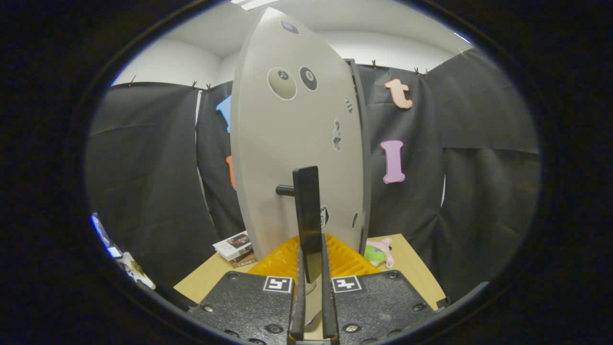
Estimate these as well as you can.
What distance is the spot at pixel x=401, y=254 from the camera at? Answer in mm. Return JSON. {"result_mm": 607}
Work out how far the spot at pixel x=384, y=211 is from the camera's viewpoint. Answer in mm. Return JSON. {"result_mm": 907}
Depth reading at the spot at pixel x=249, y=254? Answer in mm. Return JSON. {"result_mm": 664}
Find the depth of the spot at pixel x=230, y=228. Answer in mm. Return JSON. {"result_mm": 999}
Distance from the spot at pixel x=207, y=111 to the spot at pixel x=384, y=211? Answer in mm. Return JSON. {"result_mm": 1547}
